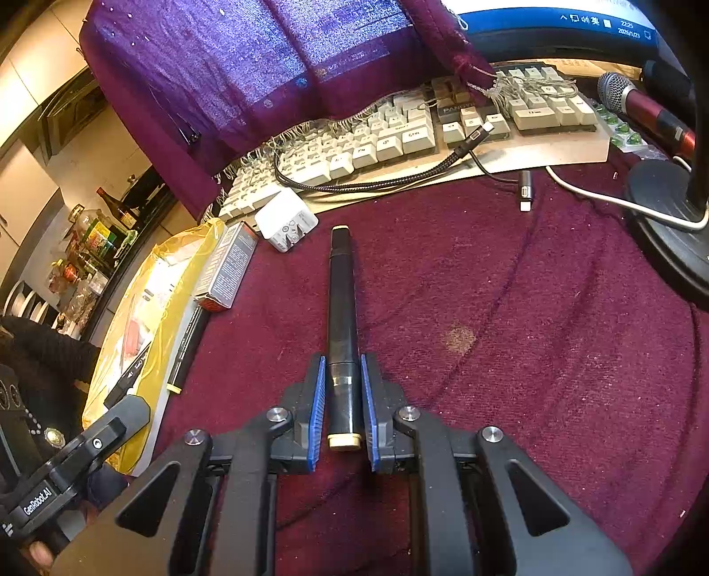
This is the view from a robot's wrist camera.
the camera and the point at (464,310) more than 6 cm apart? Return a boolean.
true
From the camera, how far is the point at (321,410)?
The distance from the camera to the point at (321,410) is 9.4 cm.
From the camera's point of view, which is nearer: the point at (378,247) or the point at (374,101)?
Of the point at (378,247) and the point at (374,101), the shallower in depth is the point at (378,247).
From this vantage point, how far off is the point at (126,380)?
The camera is separated from the point at (126,380) by 18.3 cm.
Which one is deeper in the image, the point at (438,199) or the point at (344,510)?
Between the point at (344,510) and the point at (438,199), the greater distance from the camera belongs to the point at (438,199).
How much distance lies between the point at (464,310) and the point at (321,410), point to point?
The direct distance between the point at (464,310) and the point at (321,410) works out to 7.6 cm.
